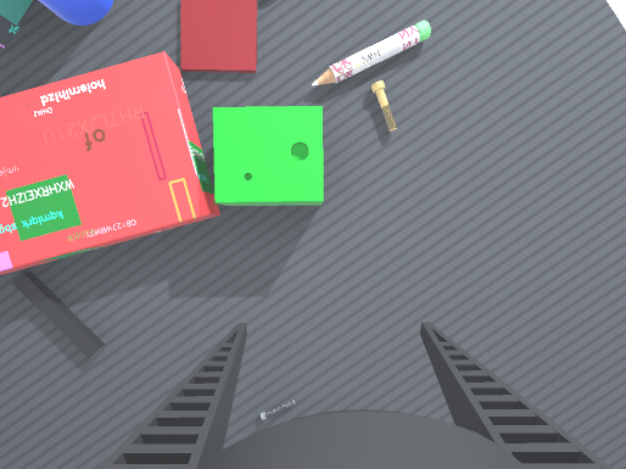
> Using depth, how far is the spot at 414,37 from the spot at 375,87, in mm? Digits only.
43
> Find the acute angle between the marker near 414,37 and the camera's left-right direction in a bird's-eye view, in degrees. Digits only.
26
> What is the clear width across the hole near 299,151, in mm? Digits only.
12
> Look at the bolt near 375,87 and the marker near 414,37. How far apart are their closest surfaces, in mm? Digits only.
12
